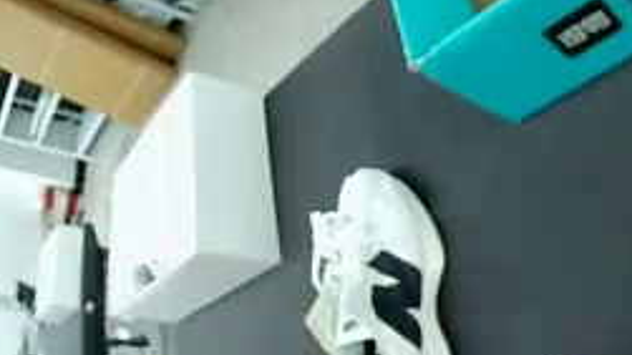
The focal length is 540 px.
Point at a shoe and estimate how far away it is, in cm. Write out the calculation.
Pixel: (373, 245)
Endpoints: (312, 307), (437, 296)
Span in pixels = √((437 − 312)² + (307 − 296)²) = 125 px
Physical span ≈ 12.7 cm
Depth = focal length × physical span / span in pixels = 540 × 12.7 / 125 = 54.9 cm
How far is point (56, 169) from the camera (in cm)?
488.4
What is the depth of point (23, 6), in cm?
281.9
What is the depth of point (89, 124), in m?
4.79
